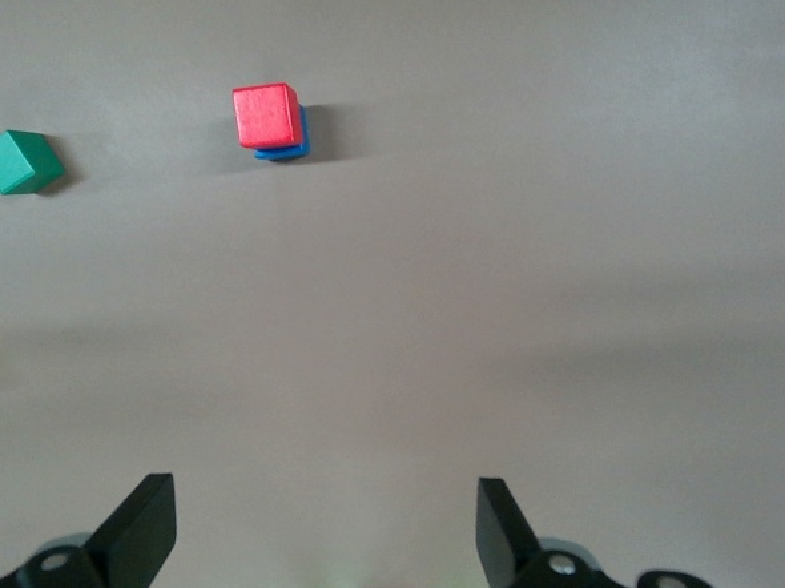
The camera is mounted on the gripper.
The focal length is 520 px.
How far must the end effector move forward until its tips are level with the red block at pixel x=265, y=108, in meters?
0.31 m
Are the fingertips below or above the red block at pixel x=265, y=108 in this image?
below
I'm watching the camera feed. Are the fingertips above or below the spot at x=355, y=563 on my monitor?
above
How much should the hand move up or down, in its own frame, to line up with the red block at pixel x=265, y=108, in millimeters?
up: 196 mm
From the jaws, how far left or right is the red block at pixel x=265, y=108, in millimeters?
left: 74 mm
